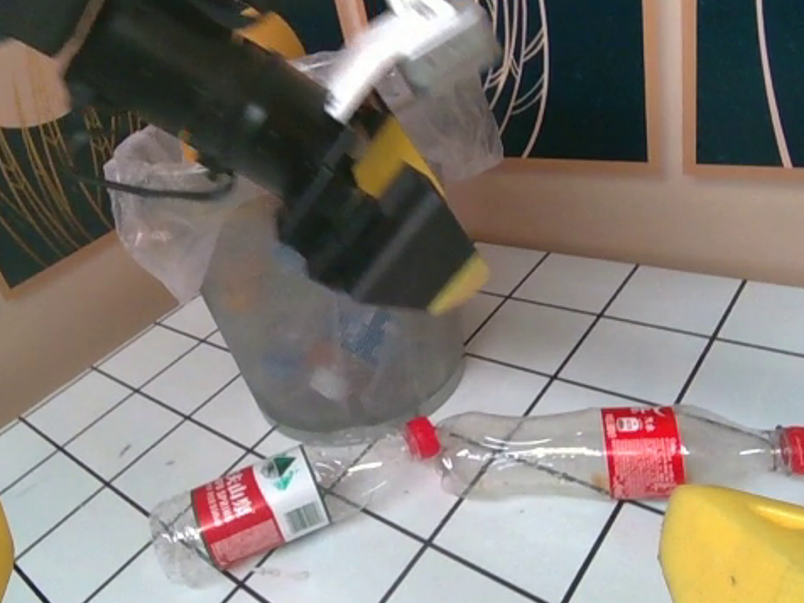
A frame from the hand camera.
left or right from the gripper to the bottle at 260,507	left
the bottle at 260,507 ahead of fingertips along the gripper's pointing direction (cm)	28.5
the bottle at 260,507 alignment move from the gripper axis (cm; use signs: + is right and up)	[-4.5, -28.6]
